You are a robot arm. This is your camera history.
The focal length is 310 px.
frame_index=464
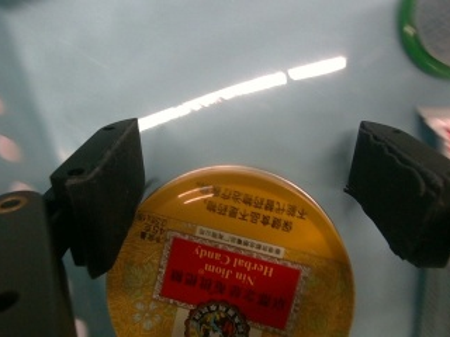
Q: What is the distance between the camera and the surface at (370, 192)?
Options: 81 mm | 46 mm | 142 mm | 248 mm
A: 81 mm
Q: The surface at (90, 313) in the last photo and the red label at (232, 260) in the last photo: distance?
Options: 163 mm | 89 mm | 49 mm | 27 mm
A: 49 mm
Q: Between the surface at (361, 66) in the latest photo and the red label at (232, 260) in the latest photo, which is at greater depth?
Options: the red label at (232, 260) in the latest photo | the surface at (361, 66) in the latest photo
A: the surface at (361, 66) in the latest photo
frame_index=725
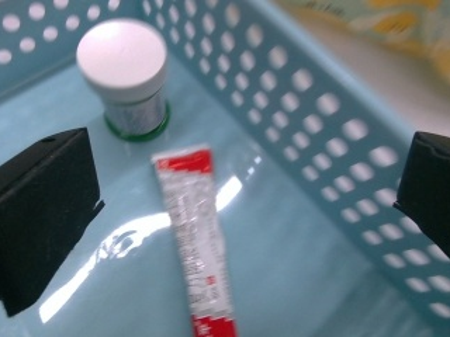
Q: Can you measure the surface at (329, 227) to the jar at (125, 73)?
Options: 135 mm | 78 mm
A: 135 mm
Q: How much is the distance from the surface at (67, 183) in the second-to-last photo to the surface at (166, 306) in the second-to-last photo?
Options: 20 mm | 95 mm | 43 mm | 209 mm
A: 43 mm
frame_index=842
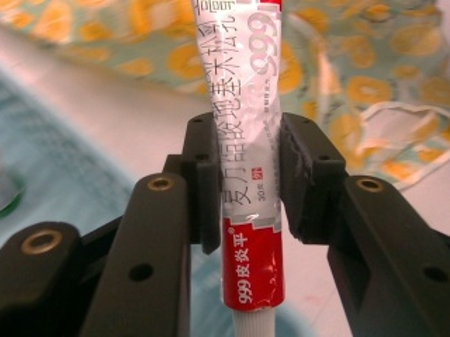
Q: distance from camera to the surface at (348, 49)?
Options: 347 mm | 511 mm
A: 347 mm
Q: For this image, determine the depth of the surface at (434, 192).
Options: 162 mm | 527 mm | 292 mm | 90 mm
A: 292 mm
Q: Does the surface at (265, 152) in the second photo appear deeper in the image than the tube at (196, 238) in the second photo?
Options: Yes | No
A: Yes
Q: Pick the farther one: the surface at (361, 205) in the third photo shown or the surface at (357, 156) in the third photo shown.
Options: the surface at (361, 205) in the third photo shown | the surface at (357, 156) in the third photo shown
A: the surface at (357, 156) in the third photo shown
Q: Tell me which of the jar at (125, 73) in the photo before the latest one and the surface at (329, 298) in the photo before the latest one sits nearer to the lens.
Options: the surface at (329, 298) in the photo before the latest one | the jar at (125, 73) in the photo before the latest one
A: the jar at (125, 73) in the photo before the latest one
